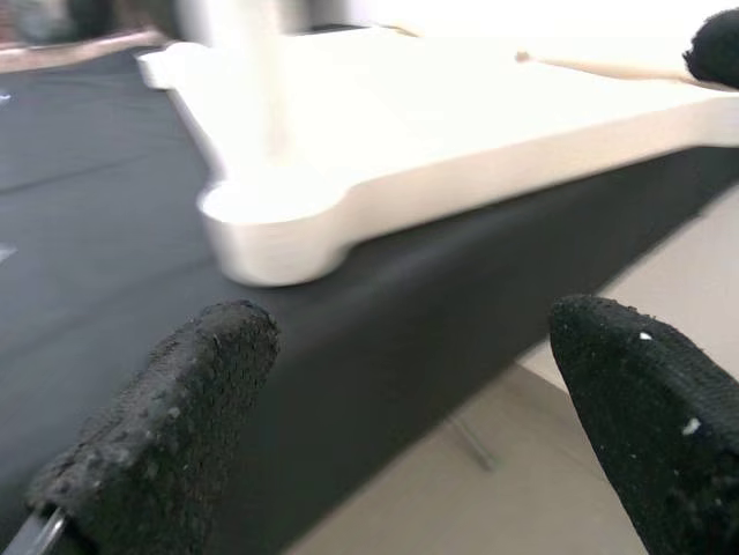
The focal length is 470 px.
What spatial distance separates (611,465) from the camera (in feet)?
0.255

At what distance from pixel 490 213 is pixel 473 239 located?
29mm

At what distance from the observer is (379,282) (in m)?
0.193

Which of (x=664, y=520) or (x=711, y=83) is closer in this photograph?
(x=664, y=520)

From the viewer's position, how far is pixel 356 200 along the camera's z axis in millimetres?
200

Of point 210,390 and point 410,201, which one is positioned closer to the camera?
point 210,390

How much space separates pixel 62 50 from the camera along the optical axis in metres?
0.836

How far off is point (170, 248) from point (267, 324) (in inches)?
6.67

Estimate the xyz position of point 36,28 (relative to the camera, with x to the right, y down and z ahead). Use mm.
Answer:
(-612, -456, 852)

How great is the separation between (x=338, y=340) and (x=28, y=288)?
15.4cm

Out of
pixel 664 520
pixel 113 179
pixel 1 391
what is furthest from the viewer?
pixel 113 179

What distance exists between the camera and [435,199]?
0.746 feet

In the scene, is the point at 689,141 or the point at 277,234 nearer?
the point at 277,234

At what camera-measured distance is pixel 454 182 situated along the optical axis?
0.750 feet

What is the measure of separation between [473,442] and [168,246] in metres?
0.767

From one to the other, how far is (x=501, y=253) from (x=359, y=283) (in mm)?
84

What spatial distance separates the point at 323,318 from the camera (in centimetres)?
17.3

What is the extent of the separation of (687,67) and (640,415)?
15.65 inches

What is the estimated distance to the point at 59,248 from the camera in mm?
244

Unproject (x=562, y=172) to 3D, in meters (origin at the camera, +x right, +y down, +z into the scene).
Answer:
(0.113, -0.061, 0.273)

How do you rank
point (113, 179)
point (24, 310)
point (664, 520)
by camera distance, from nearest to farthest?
1. point (664, 520)
2. point (24, 310)
3. point (113, 179)

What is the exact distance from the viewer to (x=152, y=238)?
0.251 m

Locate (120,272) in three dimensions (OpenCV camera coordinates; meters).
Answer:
(-0.122, -0.002, 0.226)
